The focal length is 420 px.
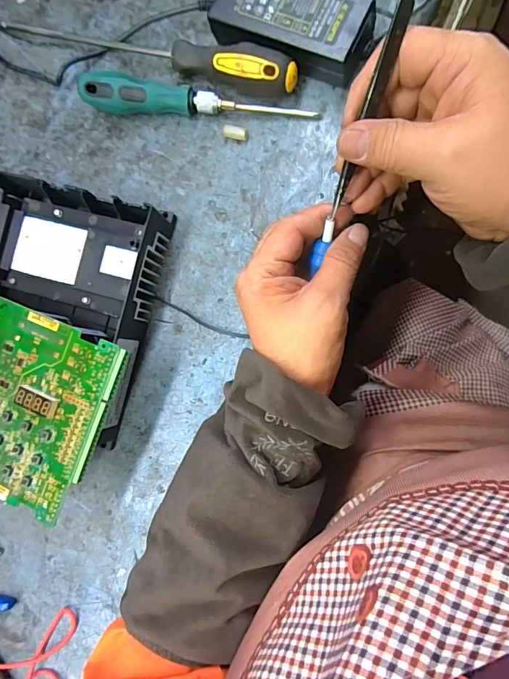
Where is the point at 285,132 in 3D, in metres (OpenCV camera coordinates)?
(0.027, -0.177, 0.363)

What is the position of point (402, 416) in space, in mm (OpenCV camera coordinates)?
(141, 74, 388)

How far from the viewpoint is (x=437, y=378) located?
0.510 meters

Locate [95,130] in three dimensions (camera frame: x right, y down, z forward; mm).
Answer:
(-147, -193, 402)

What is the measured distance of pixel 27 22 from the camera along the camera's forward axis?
0.430 metres

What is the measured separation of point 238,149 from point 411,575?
1.123ft

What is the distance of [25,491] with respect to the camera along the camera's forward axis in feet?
1.029

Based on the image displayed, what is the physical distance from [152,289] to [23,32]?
11.65 inches

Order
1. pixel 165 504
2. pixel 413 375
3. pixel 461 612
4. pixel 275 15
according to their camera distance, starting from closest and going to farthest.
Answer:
pixel 461 612, pixel 165 504, pixel 275 15, pixel 413 375

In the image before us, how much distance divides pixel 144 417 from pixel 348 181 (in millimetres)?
251

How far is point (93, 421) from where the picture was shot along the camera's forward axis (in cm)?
30.5

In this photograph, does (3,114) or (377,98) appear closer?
(377,98)

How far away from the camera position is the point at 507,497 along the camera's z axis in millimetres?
205

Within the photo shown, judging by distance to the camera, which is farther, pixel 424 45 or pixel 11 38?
pixel 11 38

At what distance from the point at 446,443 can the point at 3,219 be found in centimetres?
41.5

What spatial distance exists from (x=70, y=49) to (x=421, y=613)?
522mm

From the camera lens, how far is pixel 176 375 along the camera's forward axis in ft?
1.195

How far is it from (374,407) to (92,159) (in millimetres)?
357

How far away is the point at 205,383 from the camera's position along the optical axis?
35.8 cm

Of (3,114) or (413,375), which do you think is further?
(413,375)

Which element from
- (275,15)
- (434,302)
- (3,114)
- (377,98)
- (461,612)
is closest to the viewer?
(461,612)

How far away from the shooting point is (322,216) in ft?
0.907

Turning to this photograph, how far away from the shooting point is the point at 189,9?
39.1cm
